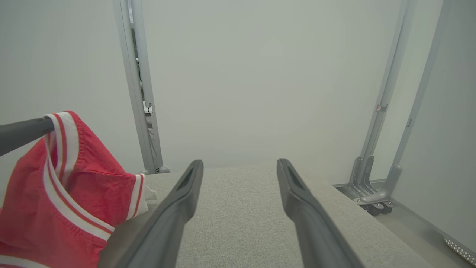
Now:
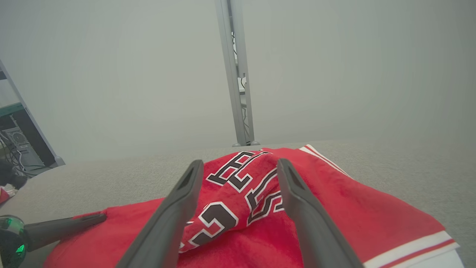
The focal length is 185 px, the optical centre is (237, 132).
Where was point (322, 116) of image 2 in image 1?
[224, 142]
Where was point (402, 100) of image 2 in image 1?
[282, 131]
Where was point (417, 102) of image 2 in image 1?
[292, 132]
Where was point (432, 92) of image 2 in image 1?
[301, 126]
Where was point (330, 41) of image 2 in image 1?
[228, 81]
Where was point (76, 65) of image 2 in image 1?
out of view
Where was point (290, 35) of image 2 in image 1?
[194, 71]
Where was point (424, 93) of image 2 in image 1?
[296, 127]
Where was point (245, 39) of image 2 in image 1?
[152, 68]
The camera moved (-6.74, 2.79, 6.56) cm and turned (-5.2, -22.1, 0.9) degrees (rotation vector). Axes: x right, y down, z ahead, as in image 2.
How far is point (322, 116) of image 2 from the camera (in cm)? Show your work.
Same point in image 1: (224, 142)
Lens distortion: small
With the camera's turn undone = (224, 142) rotated by (5.2, 22.1, -0.9) degrees = (297, 125)
Disparity in x = 297 - 322 = -25 px
Pixels from centre = 297 - 237 = 60 px
Depth = (focal length · move right - pixels from centre · move ahead) / disparity = (185 · (-6.74) - 60 · 6.56) / (-25) = (-1246.9 - 393.6) / (-25) = -1640.5 / (-25) = 65.6 cm
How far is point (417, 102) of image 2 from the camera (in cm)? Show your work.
Same point in image 1: (292, 132)
Lens distortion: too large to triangulate
Depth ≈ 57.8 cm
